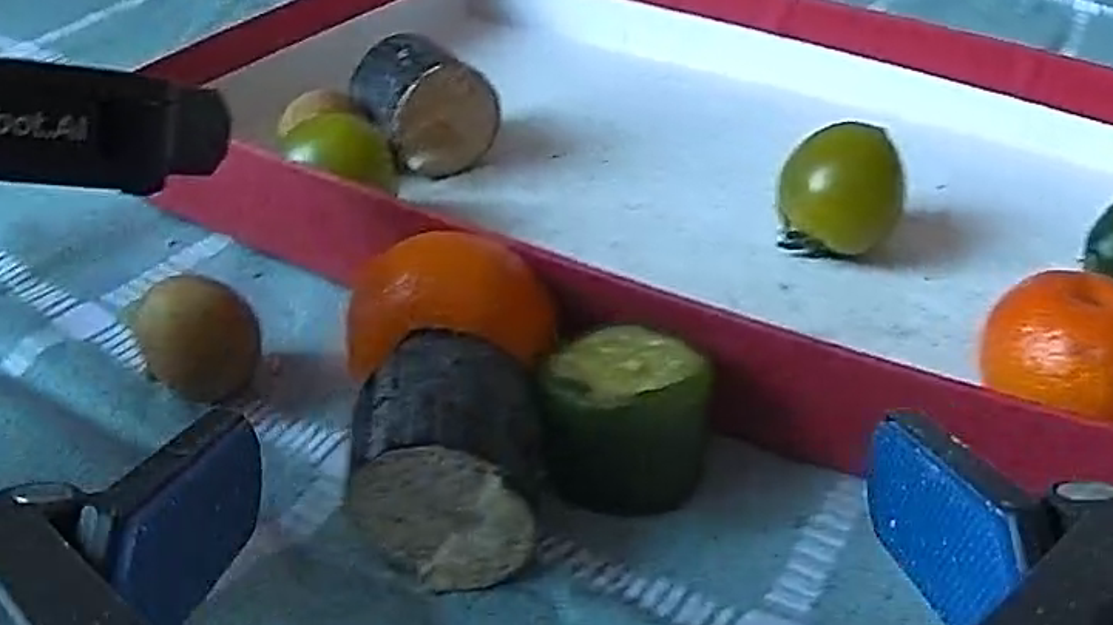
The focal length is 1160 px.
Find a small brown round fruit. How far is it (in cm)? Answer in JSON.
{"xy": [195, 332], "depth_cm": 23.8}
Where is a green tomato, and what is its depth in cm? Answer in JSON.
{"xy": [838, 192], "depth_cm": 29.3}
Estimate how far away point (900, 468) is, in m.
0.12
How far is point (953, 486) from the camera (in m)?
0.11
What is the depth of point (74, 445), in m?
0.23
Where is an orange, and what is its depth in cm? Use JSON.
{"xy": [1070, 338], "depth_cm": 22.1}
